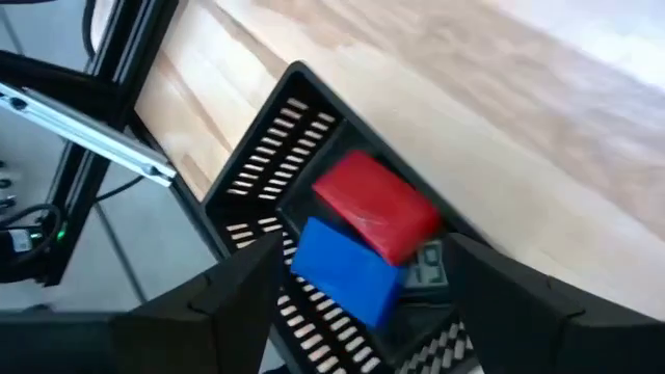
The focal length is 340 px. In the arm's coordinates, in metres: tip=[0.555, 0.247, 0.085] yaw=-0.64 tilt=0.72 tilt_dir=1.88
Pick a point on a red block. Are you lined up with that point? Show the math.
Red block: pixel (375, 208)
Spot straight below the gripper: (433, 231)
Offset right in the image ≈ -0.027 m
Offset up in the image ≈ 0.011 m
Image right, in the arm's axes = (cos(yaw), sin(yaw)) = (cos(-0.64), sin(-0.64)) = (0.802, -0.597)
Image up, in the arm's axes = (-sin(yaw), cos(yaw)) = (0.597, 0.802)
Move = offset right · image right + offset up · image up = -0.027 · (0.802, -0.597) + 0.011 · (0.597, 0.802) = (-0.015, 0.025) m
Target = tip + move = (0.555, 0.247) + (-0.015, 0.025) = (0.540, 0.272) m
Length of the move = √((-0.015)² + 0.025²) = 0.029 m
Lined up (within 0.02 m)? 0.029 ≥ 0.02, so no
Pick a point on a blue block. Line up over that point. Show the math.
Blue block: pixel (348, 272)
Spot straight below the gripper: (433, 231)
Offset right in the image ≈ -0.045 m
Offset up in the image ≈ -0.023 m
Image right, in the arm's axes = (cos(yaw), sin(yaw)) = (cos(-0.64), sin(-0.64)) = (0.802, -0.597)
Image up, in the arm's axes = (-sin(yaw), cos(yaw)) = (0.597, 0.802)
Move = offset right · image right + offset up · image up = -0.045 · (0.802, -0.597) + (-0.023) · (0.597, 0.802) = (-0.050, 0.008) m
Target = tip + move = (0.555, 0.247) + (-0.050, 0.008) = (0.505, 0.255) m
Length of the move = √((-0.050)² + 0.008²) = 0.051 m
Lined up to begin with (within 0.02 m)? 0.051 ≥ 0.02, so no
